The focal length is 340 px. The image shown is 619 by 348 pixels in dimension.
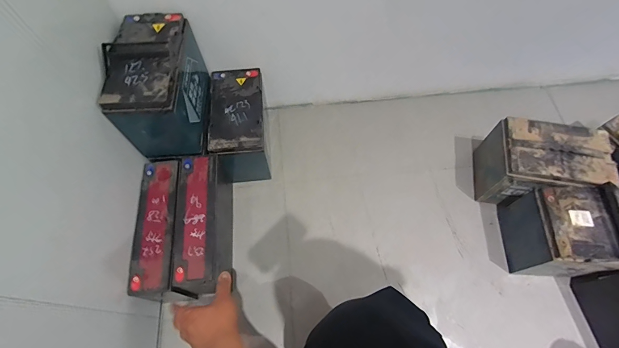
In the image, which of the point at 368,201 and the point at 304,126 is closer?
the point at 368,201

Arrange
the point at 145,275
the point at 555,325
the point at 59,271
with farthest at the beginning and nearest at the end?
the point at 555,325 → the point at 145,275 → the point at 59,271

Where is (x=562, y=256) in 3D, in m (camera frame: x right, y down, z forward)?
(0.485, 0.158, 0.644)

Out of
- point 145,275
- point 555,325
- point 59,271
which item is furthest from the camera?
point 555,325

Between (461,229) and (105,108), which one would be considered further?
(461,229)

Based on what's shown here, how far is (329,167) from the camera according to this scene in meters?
0.920

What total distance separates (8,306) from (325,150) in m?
0.706

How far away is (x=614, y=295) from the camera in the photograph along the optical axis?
2.542 ft

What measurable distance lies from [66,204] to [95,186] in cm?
5.5

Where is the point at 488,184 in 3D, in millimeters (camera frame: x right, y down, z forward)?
(436, 24, 817)

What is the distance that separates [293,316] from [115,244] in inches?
15.51

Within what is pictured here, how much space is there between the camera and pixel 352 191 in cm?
88.7

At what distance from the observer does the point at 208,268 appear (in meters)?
0.623

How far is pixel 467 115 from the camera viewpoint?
99.8 centimetres

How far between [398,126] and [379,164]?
130 mm

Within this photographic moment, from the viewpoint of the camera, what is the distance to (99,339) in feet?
1.773

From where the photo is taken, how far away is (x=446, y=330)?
0.743m

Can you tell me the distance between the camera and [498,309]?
2.530 ft

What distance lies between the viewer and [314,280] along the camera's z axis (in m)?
0.780

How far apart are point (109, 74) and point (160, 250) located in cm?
33.2

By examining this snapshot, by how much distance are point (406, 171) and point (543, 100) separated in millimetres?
537

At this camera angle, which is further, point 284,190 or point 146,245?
point 284,190

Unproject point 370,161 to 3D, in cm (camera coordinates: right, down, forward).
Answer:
(16.9, -3.5, 92.2)
